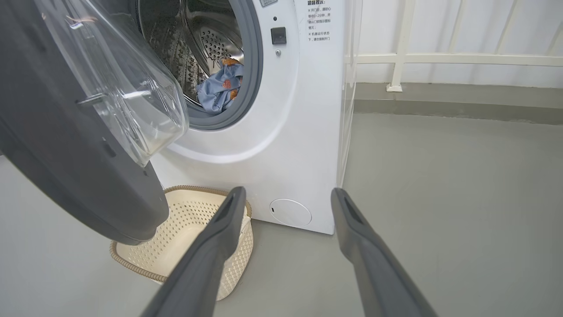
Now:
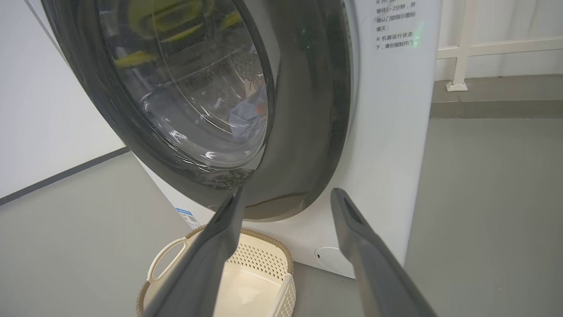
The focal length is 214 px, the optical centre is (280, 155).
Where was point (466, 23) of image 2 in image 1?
[404, 36]
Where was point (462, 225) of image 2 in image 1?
[384, 190]
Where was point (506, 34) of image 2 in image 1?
[435, 47]
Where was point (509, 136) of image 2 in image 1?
[428, 128]
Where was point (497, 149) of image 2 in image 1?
[418, 137]
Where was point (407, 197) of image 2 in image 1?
[334, 153]
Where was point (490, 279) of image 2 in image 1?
[399, 226]
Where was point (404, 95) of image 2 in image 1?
[327, 74]
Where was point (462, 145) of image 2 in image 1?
[393, 133]
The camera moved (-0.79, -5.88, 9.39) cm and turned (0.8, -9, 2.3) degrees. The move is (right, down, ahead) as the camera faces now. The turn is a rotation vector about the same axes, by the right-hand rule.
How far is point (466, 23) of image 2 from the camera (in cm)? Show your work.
Match in image 1: (404, 36)
Lens distortion: too large to triangulate
Depth by eye ~ 67.5 cm
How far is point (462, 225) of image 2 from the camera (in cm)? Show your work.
Match in image 1: (384, 190)
Lens distortion: too large to triangulate
Depth by eye ~ 44.6 cm
